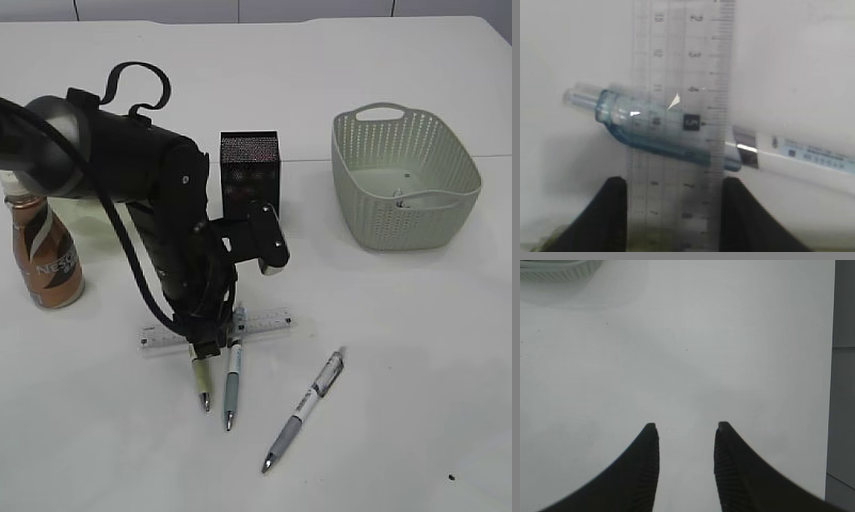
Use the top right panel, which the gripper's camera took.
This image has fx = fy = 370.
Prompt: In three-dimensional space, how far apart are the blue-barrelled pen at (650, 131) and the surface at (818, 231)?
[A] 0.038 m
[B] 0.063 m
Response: B

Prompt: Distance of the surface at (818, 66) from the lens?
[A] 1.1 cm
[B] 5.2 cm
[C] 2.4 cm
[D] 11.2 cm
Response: D

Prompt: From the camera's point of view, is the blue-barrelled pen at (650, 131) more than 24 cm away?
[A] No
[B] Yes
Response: A

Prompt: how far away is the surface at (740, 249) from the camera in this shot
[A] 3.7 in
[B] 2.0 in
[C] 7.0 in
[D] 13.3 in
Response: A

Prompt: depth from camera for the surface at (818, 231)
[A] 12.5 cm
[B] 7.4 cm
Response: A

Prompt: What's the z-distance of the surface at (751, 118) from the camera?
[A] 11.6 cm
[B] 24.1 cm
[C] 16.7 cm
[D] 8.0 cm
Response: A

